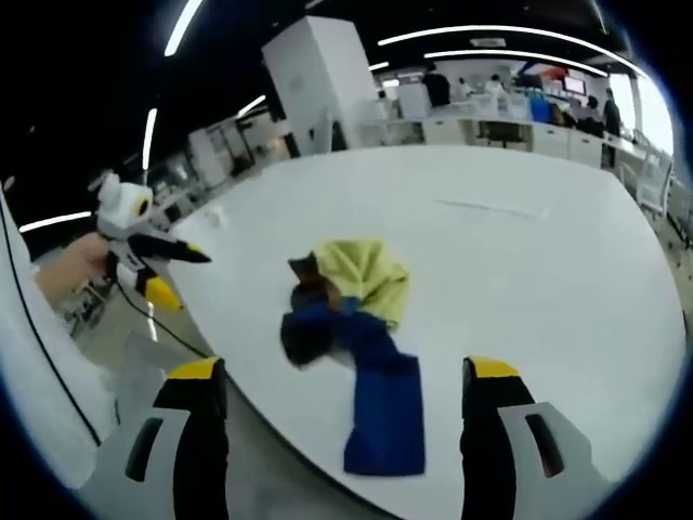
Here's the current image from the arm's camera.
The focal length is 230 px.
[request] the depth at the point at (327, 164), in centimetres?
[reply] The point at (327, 164) sits about 117 cm away.
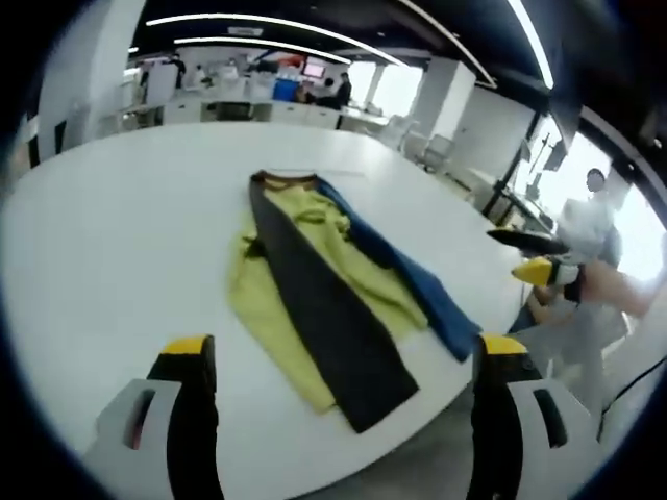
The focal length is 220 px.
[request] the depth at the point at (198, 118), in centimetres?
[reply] The point at (198, 118) sits about 159 cm away.
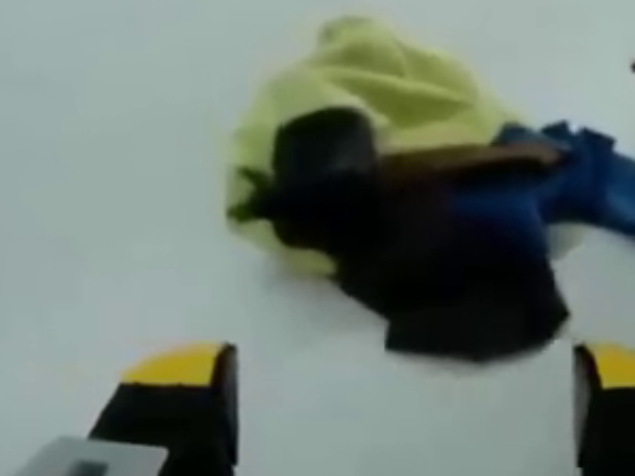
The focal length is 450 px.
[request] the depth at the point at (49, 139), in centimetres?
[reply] The point at (49, 139) sits about 30 cm away.
